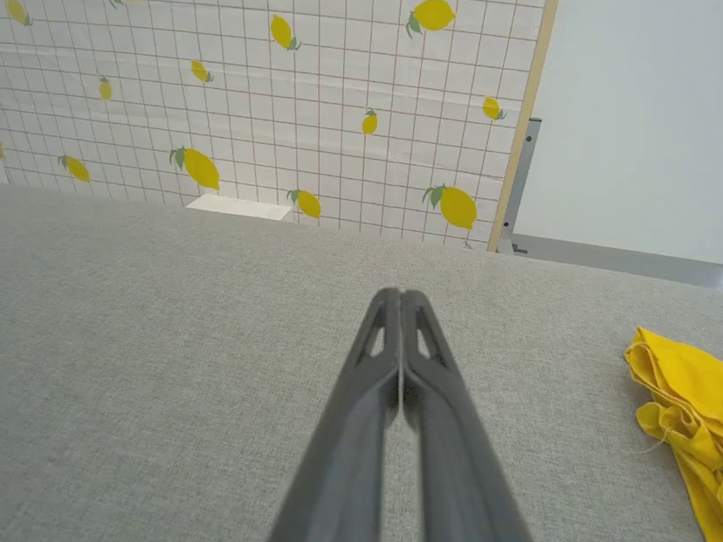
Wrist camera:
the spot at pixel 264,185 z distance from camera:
0.98 m
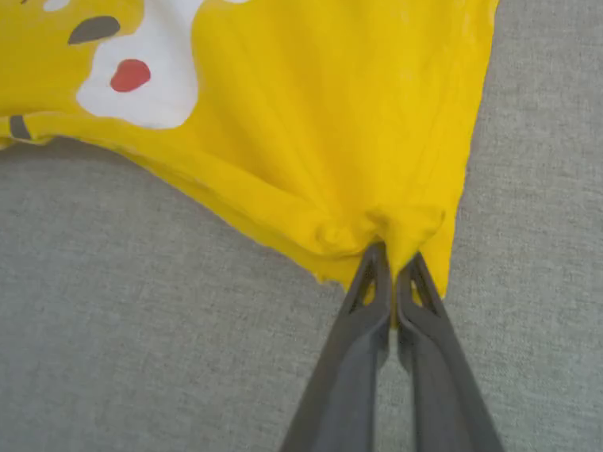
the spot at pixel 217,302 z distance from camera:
0.16 m
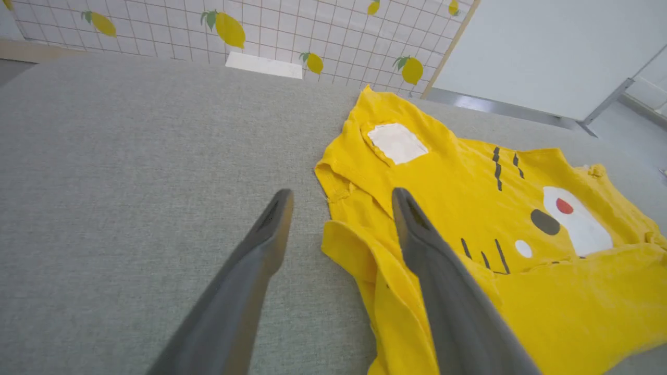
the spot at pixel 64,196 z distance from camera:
0.17 m
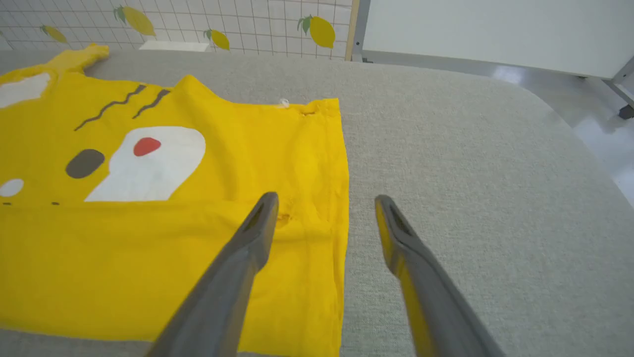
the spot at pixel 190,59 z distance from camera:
0.33 m
